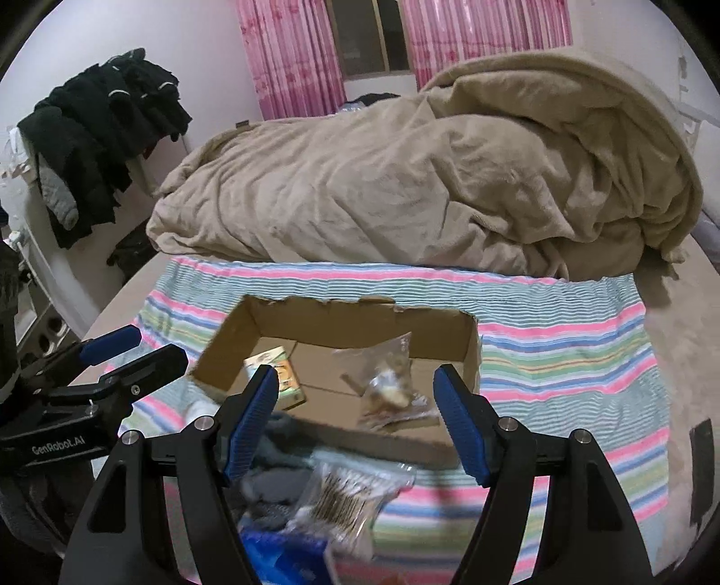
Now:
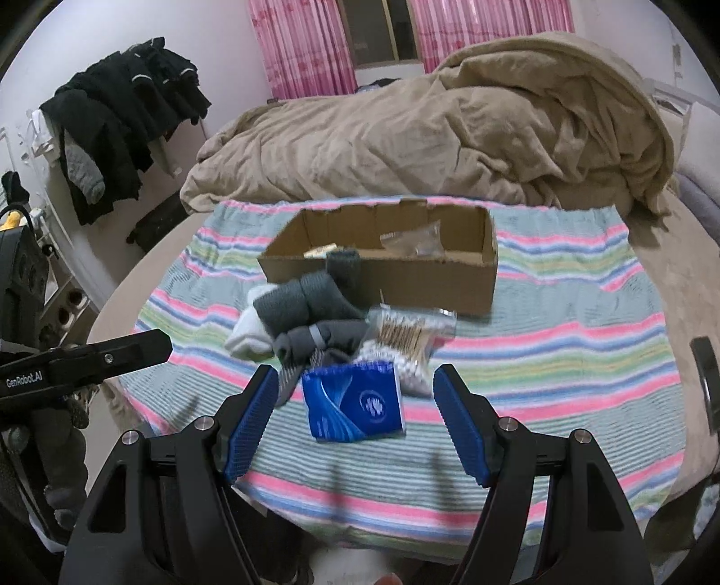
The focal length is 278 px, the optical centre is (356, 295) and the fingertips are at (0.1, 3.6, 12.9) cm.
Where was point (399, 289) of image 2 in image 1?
[346, 440]
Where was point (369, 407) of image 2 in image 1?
[302, 574]
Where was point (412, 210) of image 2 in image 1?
[375, 311]
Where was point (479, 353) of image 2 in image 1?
[438, 507]
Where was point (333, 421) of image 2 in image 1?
[271, 574]
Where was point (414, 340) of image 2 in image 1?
[356, 512]
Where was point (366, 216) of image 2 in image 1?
[319, 312]
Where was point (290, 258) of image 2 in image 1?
[216, 390]
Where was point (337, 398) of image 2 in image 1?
[272, 559]
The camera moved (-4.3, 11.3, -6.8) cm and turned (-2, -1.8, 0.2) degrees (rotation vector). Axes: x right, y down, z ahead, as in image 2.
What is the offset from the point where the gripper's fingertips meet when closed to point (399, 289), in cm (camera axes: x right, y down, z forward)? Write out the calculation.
Match in image 1: (346, 440)
Lens distortion: too large to triangulate
Depth ≈ 26.8 cm
Right of the camera = (x − centre x) × depth / focal length = (399 − 356) × 26.8 / 278 = 4.1 cm
Down from the camera = (y − centre y) × depth / focal length = (289 − 295) × 26.8 / 278 = -0.6 cm
From the fingertips = (right, down, depth) − fingertips = (4.1, -0.6, 26.8) − (0.1, 3.6, 12.9) = (4.0, -4.2, 13.9) cm
Would the fingertips close on that exact spot? no
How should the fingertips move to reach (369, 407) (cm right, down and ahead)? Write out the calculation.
Match in image 1: (302, 574)
Lens distortion: too large to triangulate
Depth ≈ 19.5 cm
Right of the camera ≈ 1.0 cm
Down from the camera ≈ 8.4 cm
From the fingertips = (right, down, depth) − fingertips = (1.0, 8.4, 19.5) − (0.1, 3.6, 12.9) = (0.9, 4.8, 6.6) cm
Would the fingertips close on that exact spot? no
